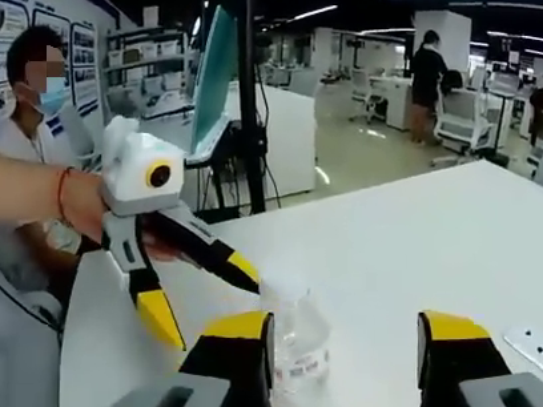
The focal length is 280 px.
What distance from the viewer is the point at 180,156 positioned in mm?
245

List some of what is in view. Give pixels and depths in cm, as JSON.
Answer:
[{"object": "bottle", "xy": [298, 339], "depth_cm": 17.9}]

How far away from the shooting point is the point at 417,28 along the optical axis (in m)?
4.011

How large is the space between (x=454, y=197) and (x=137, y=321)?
0.684 meters

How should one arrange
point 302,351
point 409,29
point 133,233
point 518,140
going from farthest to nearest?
point 409,29 > point 518,140 > point 133,233 > point 302,351

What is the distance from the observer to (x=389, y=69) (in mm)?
4413

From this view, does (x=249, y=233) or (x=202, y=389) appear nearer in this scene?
(x=202, y=389)

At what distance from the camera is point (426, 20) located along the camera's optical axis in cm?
381.1

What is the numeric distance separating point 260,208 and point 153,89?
13.849ft

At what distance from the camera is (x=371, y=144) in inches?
131.36

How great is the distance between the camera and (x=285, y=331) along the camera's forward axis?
0.584 feet

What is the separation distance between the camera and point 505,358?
0.210m

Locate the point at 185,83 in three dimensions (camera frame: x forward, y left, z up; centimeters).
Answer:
(416.0, 149.5, 189.7)

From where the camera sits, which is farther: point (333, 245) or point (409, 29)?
point (409, 29)

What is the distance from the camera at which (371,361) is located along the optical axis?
0.874 feet

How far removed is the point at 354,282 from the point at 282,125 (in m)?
1.718

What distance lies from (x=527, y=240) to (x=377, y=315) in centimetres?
37.5

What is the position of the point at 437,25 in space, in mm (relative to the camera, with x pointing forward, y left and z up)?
(3700, -2836, 3294)
